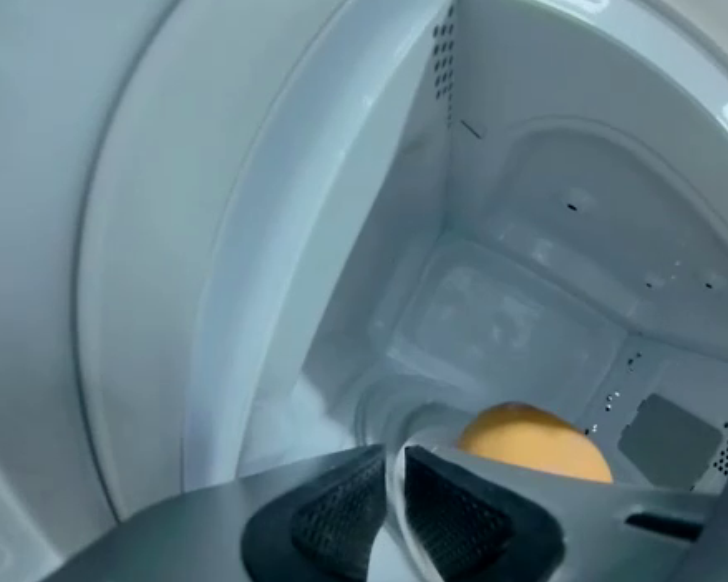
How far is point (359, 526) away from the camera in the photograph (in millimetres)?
70

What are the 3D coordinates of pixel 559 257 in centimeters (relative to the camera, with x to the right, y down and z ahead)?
(18.8, -3.9, 20.3)

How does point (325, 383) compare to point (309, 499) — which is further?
point (325, 383)

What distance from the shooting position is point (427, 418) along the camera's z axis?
195 millimetres

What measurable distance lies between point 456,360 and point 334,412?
192 millimetres

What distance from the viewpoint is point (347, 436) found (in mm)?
134

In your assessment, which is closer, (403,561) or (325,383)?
(403,561)

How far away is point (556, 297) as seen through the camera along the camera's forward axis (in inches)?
9.32

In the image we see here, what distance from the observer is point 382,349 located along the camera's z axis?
11.52 inches

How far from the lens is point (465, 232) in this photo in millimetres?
263

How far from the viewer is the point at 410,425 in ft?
0.576

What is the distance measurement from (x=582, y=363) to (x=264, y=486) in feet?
1.113

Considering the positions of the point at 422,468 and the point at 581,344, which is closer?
the point at 422,468

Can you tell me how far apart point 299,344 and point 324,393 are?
9.2 centimetres

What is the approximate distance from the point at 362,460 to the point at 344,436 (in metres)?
0.053

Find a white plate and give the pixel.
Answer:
(407, 581)

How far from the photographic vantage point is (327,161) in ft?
0.169

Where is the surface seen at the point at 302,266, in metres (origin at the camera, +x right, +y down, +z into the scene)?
(-0.014, -0.006, 0.060)
